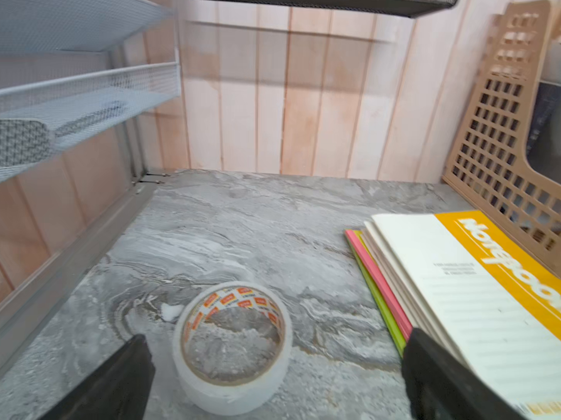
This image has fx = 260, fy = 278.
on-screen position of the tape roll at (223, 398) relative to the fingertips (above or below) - below
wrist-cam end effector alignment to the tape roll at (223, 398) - 34 mm left and 95 mm down
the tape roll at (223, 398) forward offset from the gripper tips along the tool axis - 30 mm
